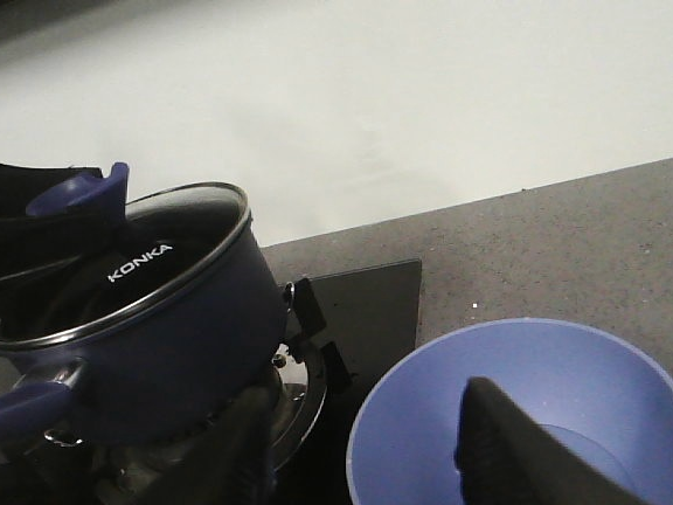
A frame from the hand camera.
On a centred gripper, which side is a bumper pad against the long blue handle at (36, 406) least needed, left or right?
right
Does the long blue handle lie within pixel columns width / 2 to width?
no
